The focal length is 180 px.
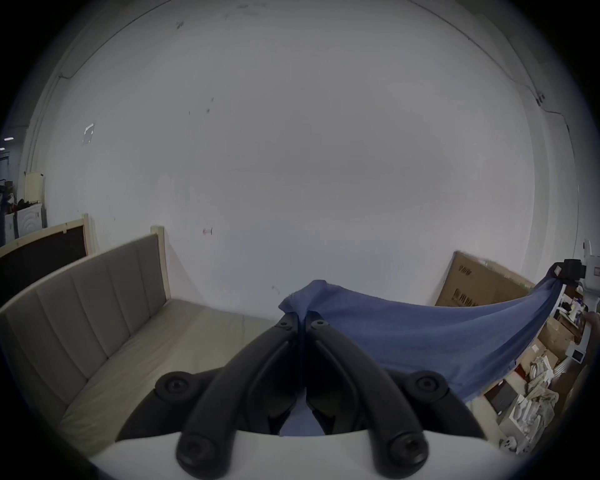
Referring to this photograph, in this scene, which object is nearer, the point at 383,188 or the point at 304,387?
the point at 304,387

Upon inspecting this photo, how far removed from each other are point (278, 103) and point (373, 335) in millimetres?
805

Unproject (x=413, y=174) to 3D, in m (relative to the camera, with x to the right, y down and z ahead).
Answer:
(0.496, -0.293, 0.646)

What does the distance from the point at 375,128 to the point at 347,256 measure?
562 millimetres

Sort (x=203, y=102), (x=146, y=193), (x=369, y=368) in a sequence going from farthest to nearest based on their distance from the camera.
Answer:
1. (x=146, y=193)
2. (x=203, y=102)
3. (x=369, y=368)

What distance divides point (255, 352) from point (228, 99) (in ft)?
2.918

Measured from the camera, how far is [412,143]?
0.611 metres

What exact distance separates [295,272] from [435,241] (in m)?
0.703

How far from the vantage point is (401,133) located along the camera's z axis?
60.3 cm

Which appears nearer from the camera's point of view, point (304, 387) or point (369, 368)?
point (369, 368)

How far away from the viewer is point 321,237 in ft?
2.354

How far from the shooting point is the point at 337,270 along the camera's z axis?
2.472 feet

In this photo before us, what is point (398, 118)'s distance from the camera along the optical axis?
0.586m

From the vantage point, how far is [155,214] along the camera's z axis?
69.0 centimetres

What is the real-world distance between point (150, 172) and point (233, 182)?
0.493m

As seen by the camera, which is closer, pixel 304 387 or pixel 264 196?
pixel 304 387

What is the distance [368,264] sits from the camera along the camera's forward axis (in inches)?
29.39

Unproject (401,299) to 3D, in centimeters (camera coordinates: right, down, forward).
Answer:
(52.5, 30.3, 79.4)

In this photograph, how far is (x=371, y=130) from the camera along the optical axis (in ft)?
1.993

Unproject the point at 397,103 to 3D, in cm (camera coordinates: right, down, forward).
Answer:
(44.1, -62.1, 56.7)

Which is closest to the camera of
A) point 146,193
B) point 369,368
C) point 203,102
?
point 369,368

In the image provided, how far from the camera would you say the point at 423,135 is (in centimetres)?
59.7

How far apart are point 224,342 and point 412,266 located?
904mm
